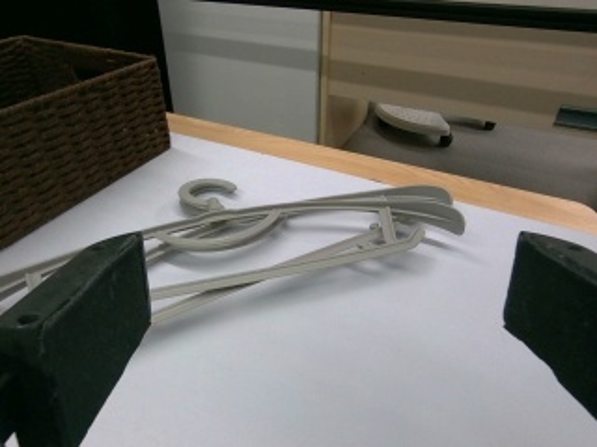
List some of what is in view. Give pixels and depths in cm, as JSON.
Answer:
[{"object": "basket", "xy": [15, 159], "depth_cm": 36.2}]

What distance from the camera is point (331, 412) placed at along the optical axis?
0.256 meters

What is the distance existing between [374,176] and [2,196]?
16.01 inches

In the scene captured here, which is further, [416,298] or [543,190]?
[543,190]

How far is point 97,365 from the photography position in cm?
6.9

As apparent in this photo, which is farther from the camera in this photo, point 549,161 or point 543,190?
point 549,161

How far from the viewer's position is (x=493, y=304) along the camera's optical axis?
33.0 centimetres

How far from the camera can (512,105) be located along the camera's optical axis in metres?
1.309

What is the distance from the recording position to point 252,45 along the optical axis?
5.081ft

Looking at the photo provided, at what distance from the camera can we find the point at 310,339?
30.0 cm

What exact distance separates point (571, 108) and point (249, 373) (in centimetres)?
137.1

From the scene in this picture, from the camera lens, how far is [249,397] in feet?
0.863

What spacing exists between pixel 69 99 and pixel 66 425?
414mm

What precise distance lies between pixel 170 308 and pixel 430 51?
1314 mm

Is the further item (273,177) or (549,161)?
(549,161)

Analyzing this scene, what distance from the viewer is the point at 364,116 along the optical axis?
2.100 m

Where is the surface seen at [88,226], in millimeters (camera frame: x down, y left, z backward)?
(3, 214, -408)

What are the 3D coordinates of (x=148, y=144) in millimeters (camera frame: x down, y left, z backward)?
(-100, 190, -508)
